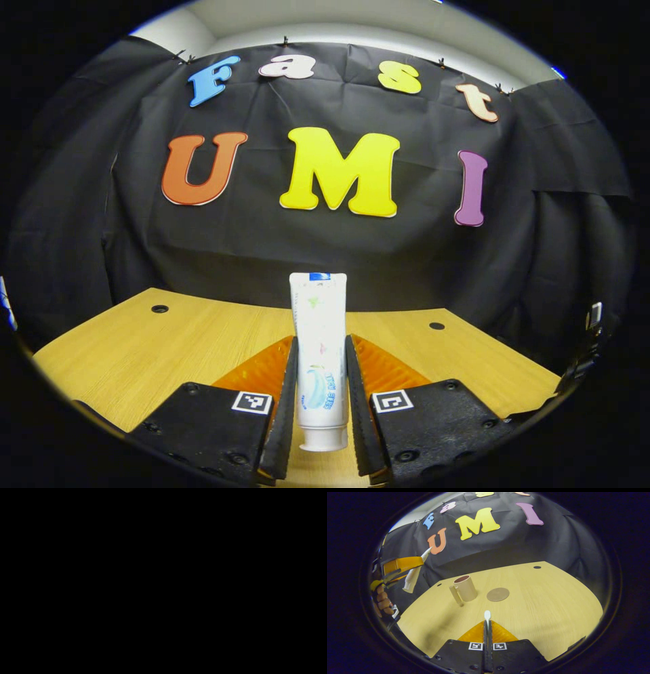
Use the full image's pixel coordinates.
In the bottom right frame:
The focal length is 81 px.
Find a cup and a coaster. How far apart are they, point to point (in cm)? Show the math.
Cup: pixel (465, 588), depth ~ 29.8 cm
Coaster: pixel (498, 594), depth ~ 32.1 cm
Gap across the image ~ 12.8 cm
Depth gap = 32.1 - 29.8 = 2.3 cm
Total distance = sqrt(gap across the image**2 + depth gap**2) = sqrt(12.8**2 + 2.3**2) = 13.0 cm
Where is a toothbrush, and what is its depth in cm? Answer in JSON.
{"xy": [487, 614], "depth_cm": 14.6}
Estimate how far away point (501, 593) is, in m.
0.320
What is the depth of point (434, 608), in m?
0.334
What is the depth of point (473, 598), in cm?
32.6
